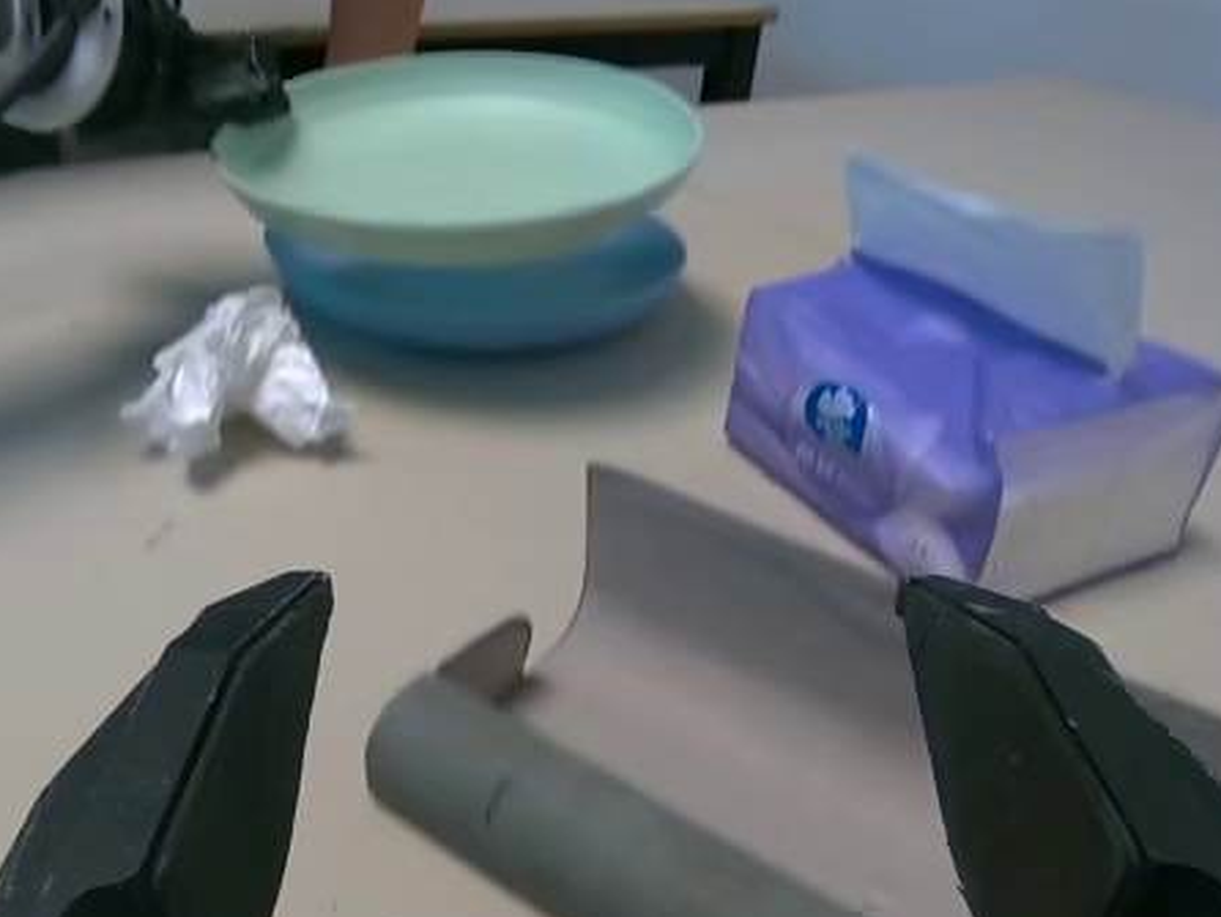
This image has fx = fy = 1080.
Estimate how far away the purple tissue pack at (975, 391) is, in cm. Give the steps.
Actual size ≈ 14.6 cm
Endpoints: (744, 329), (1214, 457)
Size in the image = √((1214 - 744)² + (457 - 329)²) = 487 px
Depth = focal length · actual size / size in the image = 1080 · 14.6 / 487 = 32.4 cm
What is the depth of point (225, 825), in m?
0.091
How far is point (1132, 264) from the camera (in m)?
0.268
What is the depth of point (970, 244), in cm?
31.1
